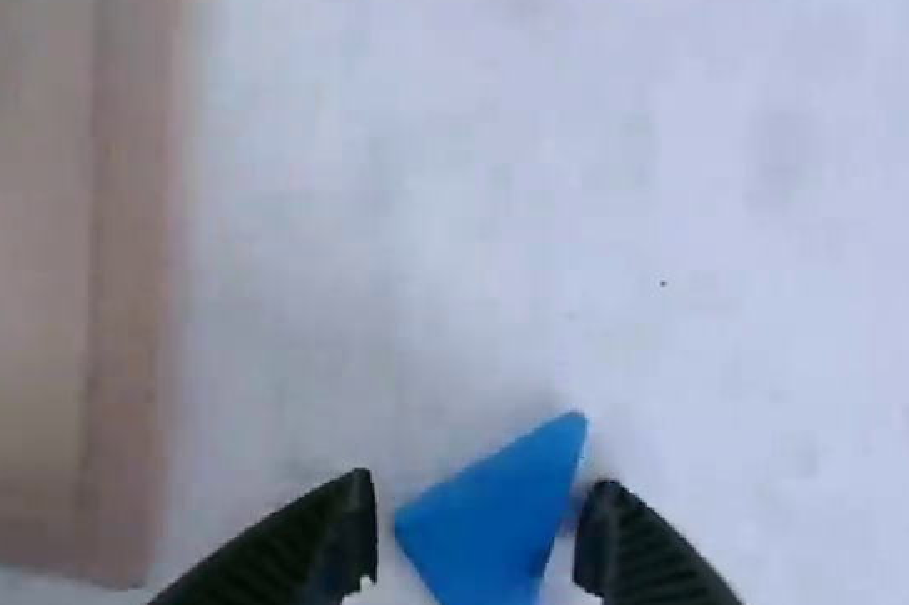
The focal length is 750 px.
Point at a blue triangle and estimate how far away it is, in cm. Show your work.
Location: (496, 535)
Endpoints: (401, 506), (550, 556)
Span in pixels = √((550 − 401)² + (556 − 506)²) = 157 px
Physical span ≈ 2.4 cm
Depth = focal length × physical span ÷ span in pixels = 750 × 2.4 ÷ 157 = 11.5 cm
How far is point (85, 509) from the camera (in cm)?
12.4
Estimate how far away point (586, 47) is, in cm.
10.2
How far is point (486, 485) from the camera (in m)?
0.113
